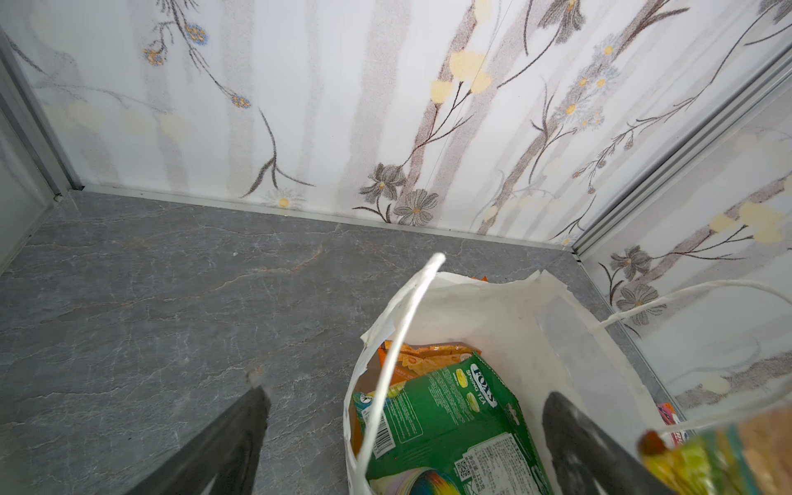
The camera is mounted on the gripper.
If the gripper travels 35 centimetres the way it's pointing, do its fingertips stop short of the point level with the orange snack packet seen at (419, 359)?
no
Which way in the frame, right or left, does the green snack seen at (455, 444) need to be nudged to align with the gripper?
left
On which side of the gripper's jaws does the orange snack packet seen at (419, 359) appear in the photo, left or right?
right
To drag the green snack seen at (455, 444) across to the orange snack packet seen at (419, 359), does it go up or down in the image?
up
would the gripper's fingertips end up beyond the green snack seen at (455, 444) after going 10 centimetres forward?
yes
